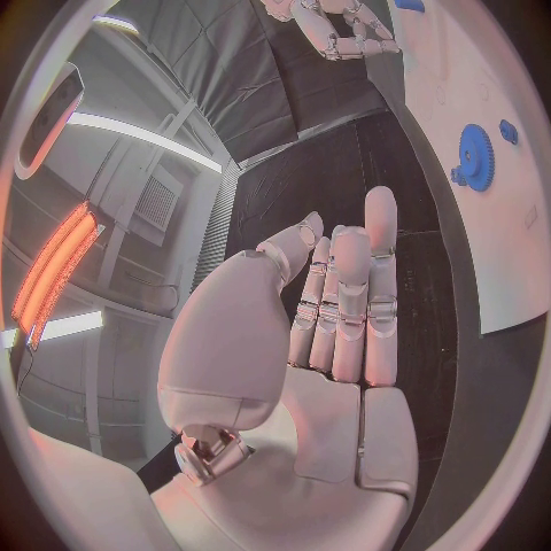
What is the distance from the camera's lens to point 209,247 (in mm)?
1412

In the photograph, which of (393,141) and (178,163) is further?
(178,163)

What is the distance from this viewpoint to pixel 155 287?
1790 mm

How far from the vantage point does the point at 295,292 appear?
2.511ft

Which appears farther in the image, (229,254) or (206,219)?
(206,219)

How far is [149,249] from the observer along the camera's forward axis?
1.759m

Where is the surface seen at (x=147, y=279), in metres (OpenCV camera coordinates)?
(-1.803, 0.049, 1.705)

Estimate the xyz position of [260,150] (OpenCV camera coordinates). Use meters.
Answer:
(-0.162, -0.882, 1.213)

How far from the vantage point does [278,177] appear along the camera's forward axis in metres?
1.055

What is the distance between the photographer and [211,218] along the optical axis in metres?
1.546

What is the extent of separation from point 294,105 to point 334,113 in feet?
0.929

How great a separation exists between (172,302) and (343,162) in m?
2.045

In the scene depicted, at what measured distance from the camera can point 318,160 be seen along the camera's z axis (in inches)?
34.75

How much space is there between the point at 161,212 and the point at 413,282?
9.096 feet

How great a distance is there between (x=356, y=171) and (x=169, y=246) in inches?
98.05

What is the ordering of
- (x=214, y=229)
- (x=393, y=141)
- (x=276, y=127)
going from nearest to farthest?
(x=393, y=141) < (x=276, y=127) < (x=214, y=229)

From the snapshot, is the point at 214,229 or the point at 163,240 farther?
the point at 163,240

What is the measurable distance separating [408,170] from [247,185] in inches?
46.64

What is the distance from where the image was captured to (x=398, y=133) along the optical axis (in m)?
0.591

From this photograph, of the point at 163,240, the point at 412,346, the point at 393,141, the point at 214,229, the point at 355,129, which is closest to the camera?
the point at 412,346

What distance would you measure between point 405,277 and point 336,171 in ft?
1.925

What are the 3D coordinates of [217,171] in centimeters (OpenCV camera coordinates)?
(-82.4, -112.5, 184.7)

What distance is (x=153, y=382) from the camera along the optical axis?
1367mm
